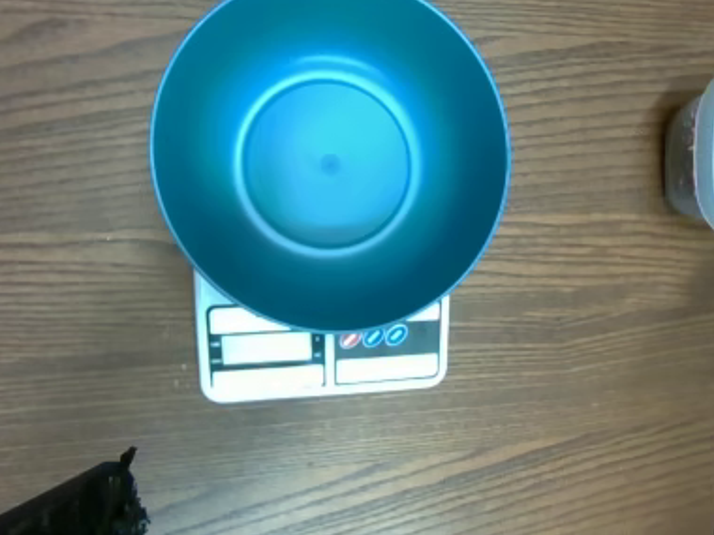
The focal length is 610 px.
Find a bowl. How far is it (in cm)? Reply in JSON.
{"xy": [329, 141], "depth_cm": 34.5}
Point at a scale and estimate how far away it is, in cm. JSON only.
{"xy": [322, 348], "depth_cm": 37.8}
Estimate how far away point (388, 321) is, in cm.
30.1
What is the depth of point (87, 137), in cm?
34.6
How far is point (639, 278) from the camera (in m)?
0.451
